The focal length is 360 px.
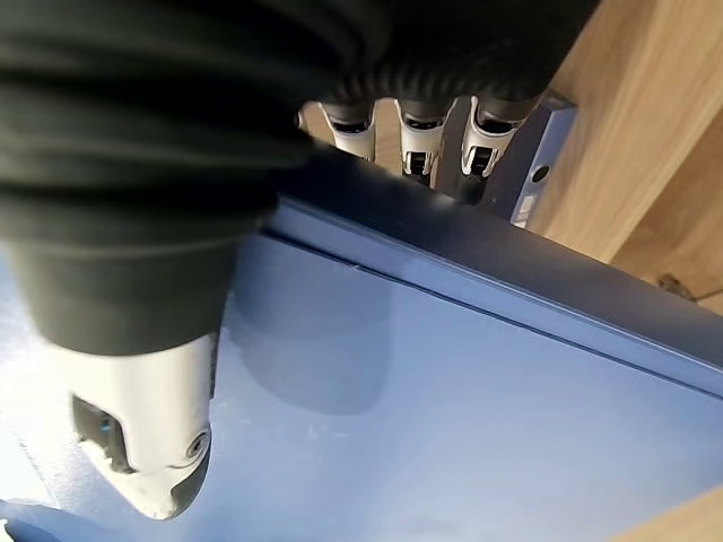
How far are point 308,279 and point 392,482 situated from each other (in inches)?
4.33

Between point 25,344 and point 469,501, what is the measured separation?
7.31 inches

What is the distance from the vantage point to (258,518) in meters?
0.17

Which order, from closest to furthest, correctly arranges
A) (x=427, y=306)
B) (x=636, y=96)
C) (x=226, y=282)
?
(x=226, y=282) < (x=427, y=306) < (x=636, y=96)

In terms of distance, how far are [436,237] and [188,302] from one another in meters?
0.06

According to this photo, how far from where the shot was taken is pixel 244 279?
0.09m

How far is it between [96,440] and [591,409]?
0.14m

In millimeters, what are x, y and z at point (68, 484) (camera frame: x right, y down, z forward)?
(-143, 103, 184)

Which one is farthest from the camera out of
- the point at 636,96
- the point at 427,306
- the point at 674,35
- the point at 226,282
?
the point at 636,96

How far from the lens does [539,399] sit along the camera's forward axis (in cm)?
11.4

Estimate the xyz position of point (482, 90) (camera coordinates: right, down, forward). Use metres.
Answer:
(0.030, -0.043, 0.078)

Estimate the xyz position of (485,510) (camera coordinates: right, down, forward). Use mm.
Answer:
(66, 104, 166)

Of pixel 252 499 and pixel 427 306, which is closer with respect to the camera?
pixel 427 306

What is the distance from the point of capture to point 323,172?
0.275 ft

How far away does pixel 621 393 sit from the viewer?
0.11 metres

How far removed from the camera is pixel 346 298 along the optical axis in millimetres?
89

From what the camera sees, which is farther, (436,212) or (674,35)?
(674,35)

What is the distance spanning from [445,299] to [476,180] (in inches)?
3.18

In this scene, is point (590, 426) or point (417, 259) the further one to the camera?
point (590, 426)

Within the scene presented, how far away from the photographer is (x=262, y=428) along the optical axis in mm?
125

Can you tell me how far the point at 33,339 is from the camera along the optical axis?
4.58 inches

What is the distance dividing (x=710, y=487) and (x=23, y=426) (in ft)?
1.00

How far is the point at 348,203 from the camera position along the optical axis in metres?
0.08
